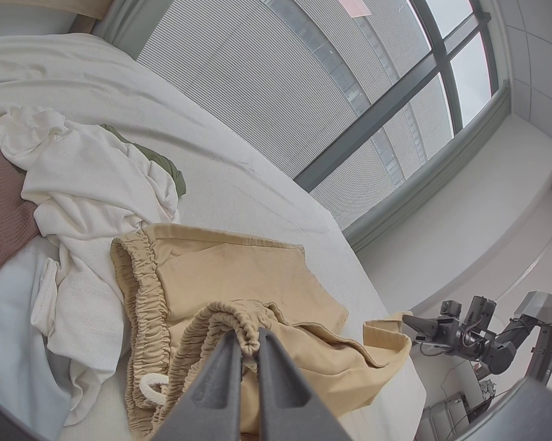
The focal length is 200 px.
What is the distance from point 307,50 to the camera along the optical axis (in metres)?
0.947

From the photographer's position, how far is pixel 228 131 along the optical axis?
0.901m

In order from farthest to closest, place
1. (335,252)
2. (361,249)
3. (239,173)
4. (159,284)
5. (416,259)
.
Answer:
(361,249), (416,259), (335,252), (239,173), (159,284)

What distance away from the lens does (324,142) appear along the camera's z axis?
4.625ft

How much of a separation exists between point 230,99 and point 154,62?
0.453 m

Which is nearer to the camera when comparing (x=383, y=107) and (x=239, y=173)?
(x=239, y=173)

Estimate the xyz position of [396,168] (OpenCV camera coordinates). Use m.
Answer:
(1.040, -0.446, 1.590)

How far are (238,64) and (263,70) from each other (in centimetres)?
14.2

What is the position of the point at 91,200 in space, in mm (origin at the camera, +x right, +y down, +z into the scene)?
(-148, -18, 120)

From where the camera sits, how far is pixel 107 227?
122mm

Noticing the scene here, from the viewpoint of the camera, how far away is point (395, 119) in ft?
4.229

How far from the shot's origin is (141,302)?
10.8 centimetres

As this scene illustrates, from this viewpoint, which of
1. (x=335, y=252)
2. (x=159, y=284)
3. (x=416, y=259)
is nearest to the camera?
(x=159, y=284)

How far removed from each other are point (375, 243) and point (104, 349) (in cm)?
216.8

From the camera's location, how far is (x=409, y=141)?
1.441 metres

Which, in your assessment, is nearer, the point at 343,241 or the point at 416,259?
the point at 343,241

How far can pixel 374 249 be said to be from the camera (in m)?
1.924

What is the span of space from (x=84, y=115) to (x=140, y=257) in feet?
1.016

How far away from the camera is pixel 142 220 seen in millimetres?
159

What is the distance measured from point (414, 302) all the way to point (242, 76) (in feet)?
7.035

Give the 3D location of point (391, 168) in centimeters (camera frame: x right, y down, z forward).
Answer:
(98.0, -43.6, 157.7)

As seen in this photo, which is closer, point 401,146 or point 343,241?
point 343,241

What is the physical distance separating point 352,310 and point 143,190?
63.0 centimetres
